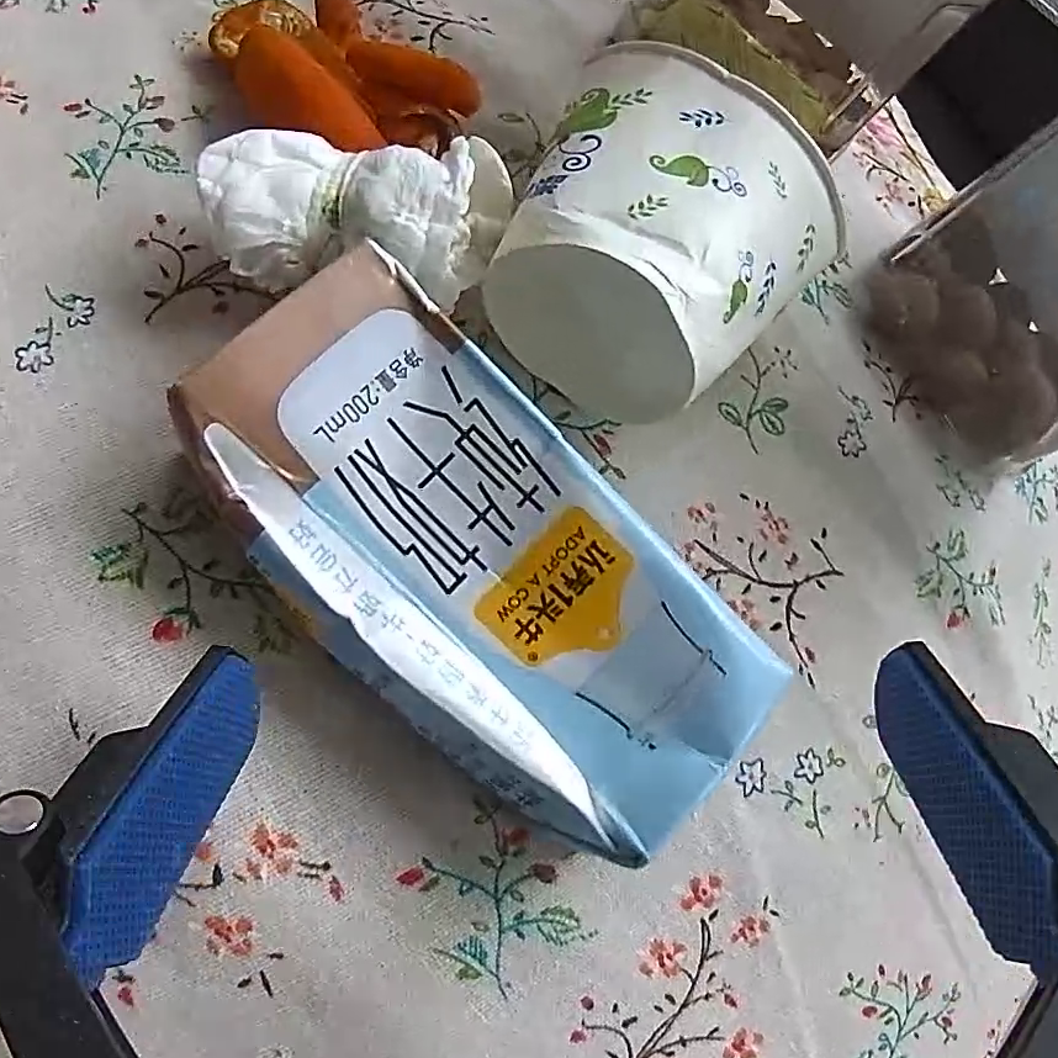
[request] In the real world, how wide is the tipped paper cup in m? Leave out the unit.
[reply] 0.064
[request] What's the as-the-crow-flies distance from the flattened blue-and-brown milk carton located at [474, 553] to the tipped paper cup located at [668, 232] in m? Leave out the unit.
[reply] 0.074
